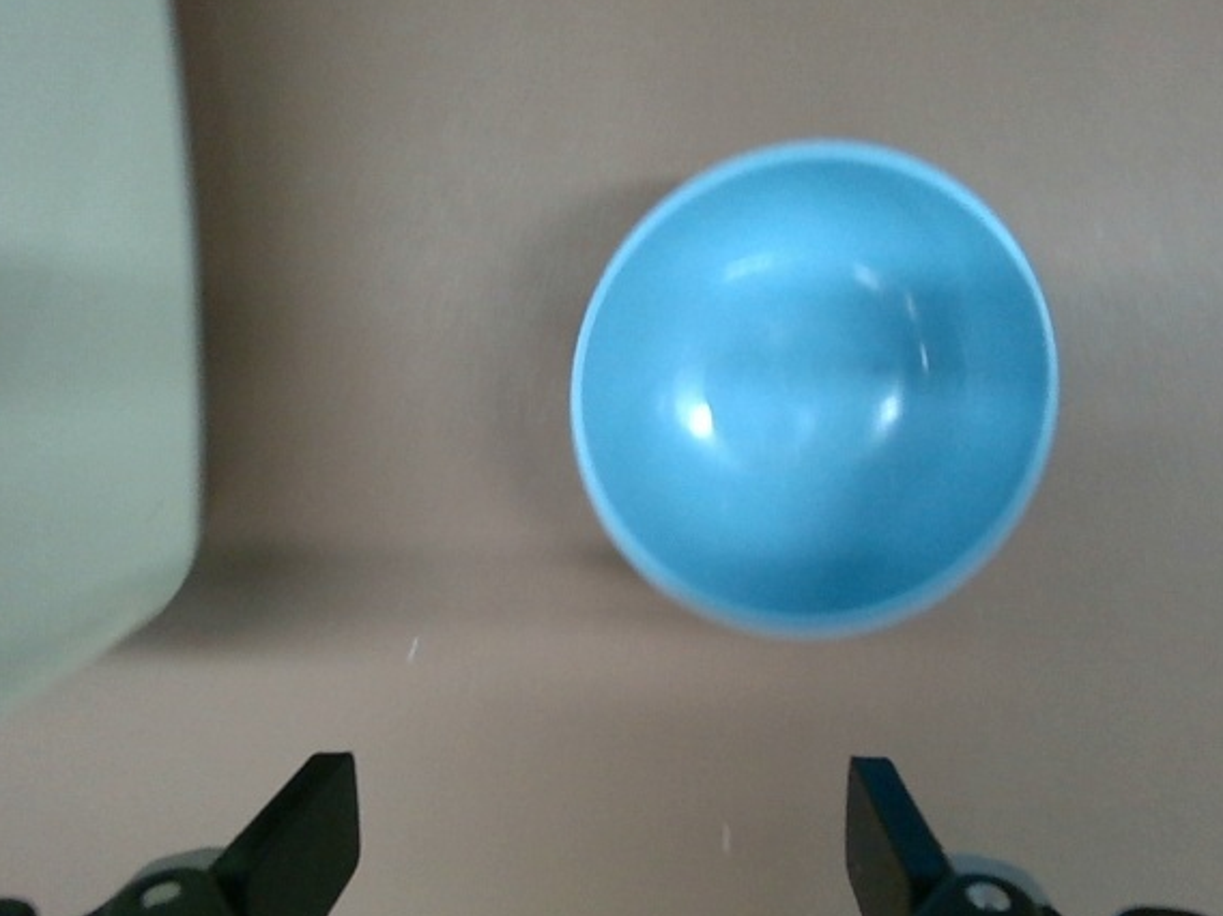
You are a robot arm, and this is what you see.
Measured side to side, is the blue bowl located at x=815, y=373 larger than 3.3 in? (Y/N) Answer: Y.
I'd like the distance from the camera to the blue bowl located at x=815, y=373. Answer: Approximately 26.1 cm.
